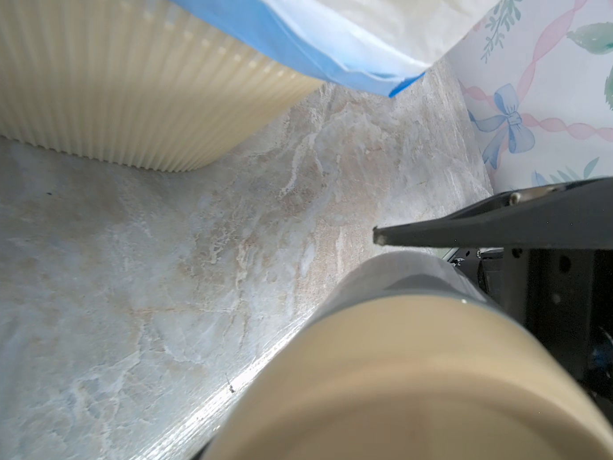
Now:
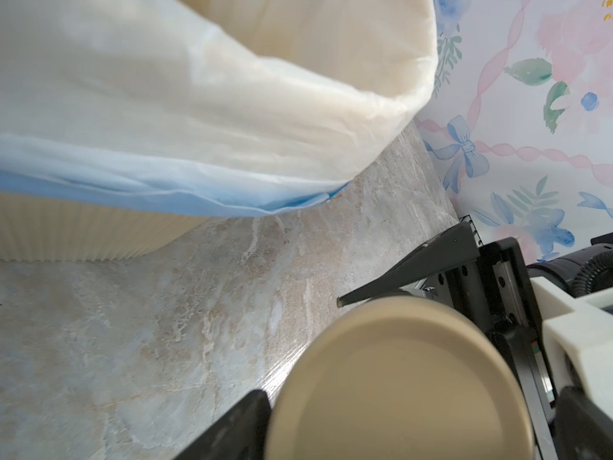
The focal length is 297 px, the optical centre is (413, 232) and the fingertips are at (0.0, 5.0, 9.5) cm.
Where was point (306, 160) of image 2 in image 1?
[392, 9]
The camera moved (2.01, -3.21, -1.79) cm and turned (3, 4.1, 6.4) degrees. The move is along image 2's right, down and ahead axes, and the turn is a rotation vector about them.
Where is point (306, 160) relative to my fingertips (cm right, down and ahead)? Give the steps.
Same point in image 1: (392, 9)
Lens distortion: small
Without the rotation = (392, 9) rotated by (-3, -4.1, -6.4) degrees = (348, 35)
Parallax in y = 35 − 160 = -125 px
Pixels from centre = 35 − 232 = -197 px
Depth = (focal length × move down − pixels from centre × move ahead) / parallax = (297 × (-3.21) − (-197) × (-1.79)) / (-125) = (-953.37 − 352.63) / (-125) = -1306 / (-125) = 10.4 cm
Right of the camera = (x − centre x) × depth / focal length = (306 − 413) × 10.4 / 297 = -3.7 cm
Down from the camera = (y − centre y) × depth / focal length = (160 − 232) × 10.4 / 297 = -2.5 cm
From the fingertips = (right, down, depth) − fingertips = (-3.7, -2.5, 10.4) − (0.0, 5.0, 9.5) = (-3.7, -7.5, 0.9) cm
Between the fingers? no
